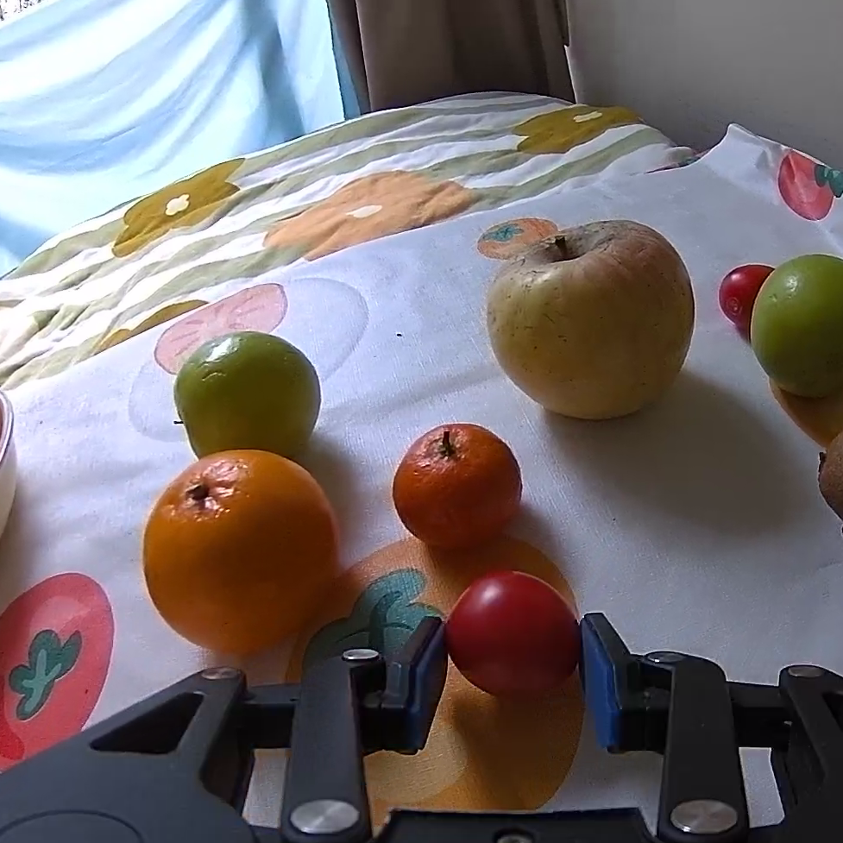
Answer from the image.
[INFO] true width of the small red tomato seen at (x=513, y=637) (centimeters): 3.1
[INFO] range to the tangerine seen at (x=240, y=540) (centimeters): 15.7
